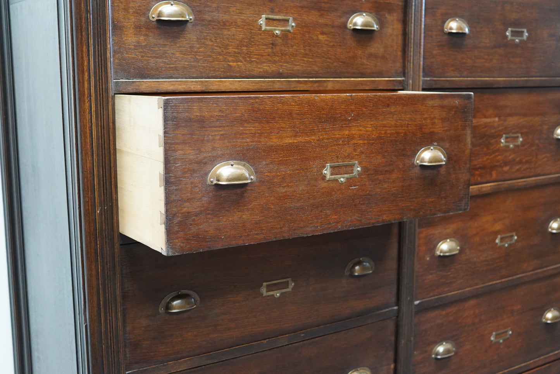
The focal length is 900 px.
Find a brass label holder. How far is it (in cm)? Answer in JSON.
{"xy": [342, 176], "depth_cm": 172.5}
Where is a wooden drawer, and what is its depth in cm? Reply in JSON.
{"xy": [286, 166], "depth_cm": 165.8}
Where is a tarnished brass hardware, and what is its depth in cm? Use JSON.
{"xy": [231, 173], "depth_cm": 158.4}
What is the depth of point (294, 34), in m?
1.89
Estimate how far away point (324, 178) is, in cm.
170.6
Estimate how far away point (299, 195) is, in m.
1.68
